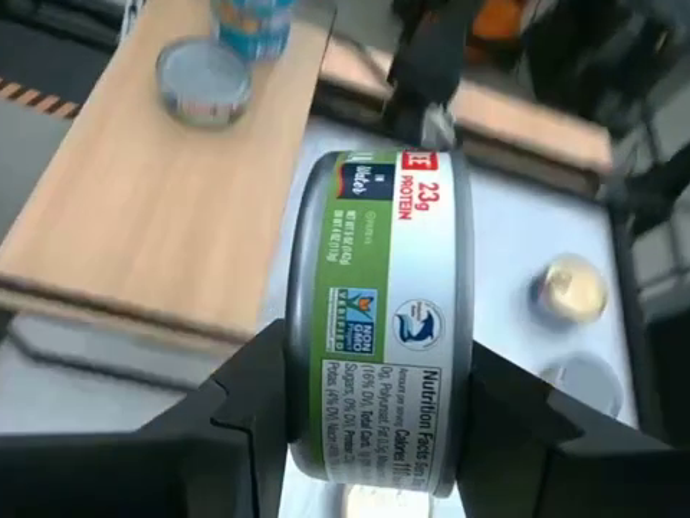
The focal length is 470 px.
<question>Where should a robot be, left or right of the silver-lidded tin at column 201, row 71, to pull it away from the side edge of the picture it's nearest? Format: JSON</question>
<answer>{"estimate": "right"}</answer>
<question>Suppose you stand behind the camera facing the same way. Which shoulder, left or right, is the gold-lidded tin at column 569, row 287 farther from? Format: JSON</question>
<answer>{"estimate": "left"}</answer>
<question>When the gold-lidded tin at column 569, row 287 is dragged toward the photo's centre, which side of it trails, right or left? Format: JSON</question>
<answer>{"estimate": "right"}</answer>
